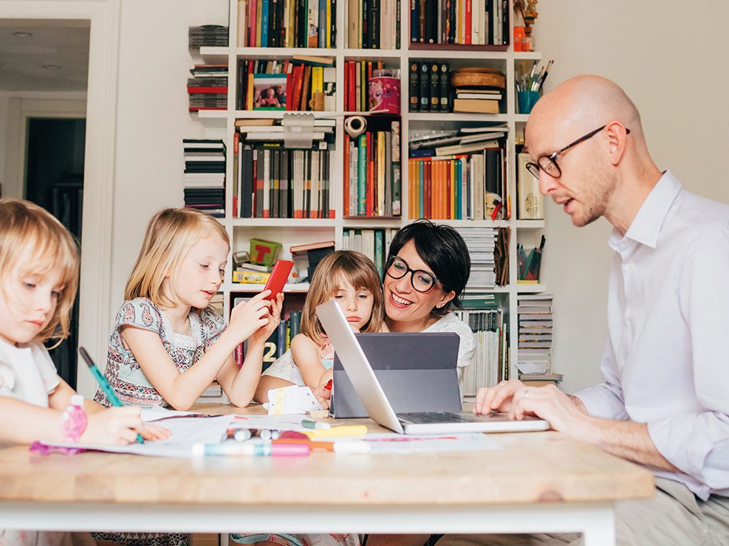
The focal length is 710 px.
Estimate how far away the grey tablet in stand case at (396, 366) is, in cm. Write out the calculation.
Endpoints: (334, 377), (458, 372)
Actual size ≈ 25.6 cm
Size in pixels = √((458 − 334)² + (377 − 372)²) = 124 px
Depth = focal length × actual size ÷ size in pixels = 710 × 25.6 ÷ 124 = 146.6 cm
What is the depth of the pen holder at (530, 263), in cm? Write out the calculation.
Endpoints: (523, 245), (523, 282)
Actual size ≈ 17.2 cm
Size in pixels = 282 − 245 = 37 px
Depth = focal length × actual size ÷ size in pixels = 710 × 17.2 ÷ 37 = 330.1 cm
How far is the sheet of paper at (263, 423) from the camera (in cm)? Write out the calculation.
Endpoints: (229, 426), (306, 427)
Actual size ≈ 14.5 cm
Size in pixels = √((306 − 229)² + (427 − 426)²) = 77 px
Depth = focal length × actual size ÷ size in pixels = 710 × 14.5 ÷ 77 = 133.7 cm
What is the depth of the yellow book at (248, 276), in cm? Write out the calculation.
Endpoints: (232, 274), (267, 279)
Actual size ≈ 15.7 cm
Size in pixels = √((267 − 232)² + (279 − 274)²) = 35 px
Depth = focal length × actual size ÷ size in pixels = 710 × 15.7 ÷ 35 = 318.5 cm
